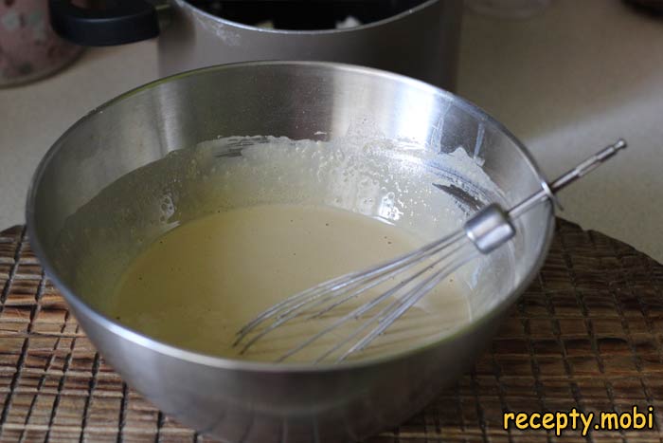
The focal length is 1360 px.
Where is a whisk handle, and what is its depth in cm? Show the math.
Pixel: (502, 220)
Edge pixels: (470, 239), (625, 142)
Apparent span = √((625 − 470)² + (239 − 142)²) = 183 px
Actual span ≈ 8.0 cm
Depth = focal length × actual span ÷ apparent span = 1360 × 8.0 ÷ 183 = 59.5 cm
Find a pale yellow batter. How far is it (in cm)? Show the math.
Pixel: (264, 275)
Edge pixels: (119, 284), (452, 278)
Apparent span = √((452 − 119)² + (284 − 278)²) = 333 px
Actual span ≈ 17.1 cm
Depth = focal length × actual span ÷ apparent span = 1360 × 17.1 ÷ 333 = 69.8 cm
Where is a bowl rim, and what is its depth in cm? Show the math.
Pixel: (264, 364)
Edge pixels: (33, 250), (552, 220)
Apparent span = √((552 − 33)² + (250 − 220)²) = 520 px
Actual span ≈ 21.1 cm
Depth = focal length × actual span ÷ apparent span = 1360 × 21.1 ÷ 520 = 55.2 cm
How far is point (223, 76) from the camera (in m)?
0.69
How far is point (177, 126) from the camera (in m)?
0.70
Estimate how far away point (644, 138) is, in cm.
88.8
